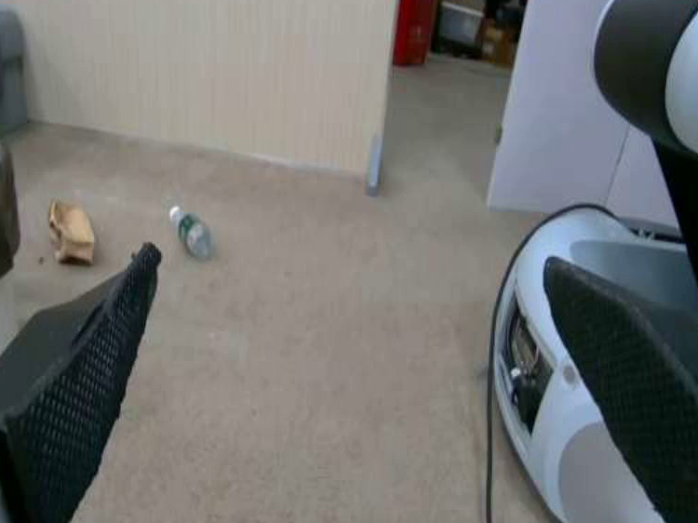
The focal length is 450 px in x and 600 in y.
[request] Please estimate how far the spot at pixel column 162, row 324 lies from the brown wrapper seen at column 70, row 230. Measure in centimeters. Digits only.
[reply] 32.0
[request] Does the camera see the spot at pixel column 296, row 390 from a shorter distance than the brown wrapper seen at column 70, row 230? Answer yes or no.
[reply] Yes.
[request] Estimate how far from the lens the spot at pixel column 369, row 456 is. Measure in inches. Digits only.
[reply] 26.9
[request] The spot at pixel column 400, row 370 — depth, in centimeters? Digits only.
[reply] 84.0
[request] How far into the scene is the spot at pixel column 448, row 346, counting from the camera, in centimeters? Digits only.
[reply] 91.8
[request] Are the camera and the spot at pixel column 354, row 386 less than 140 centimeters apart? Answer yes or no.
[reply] Yes.
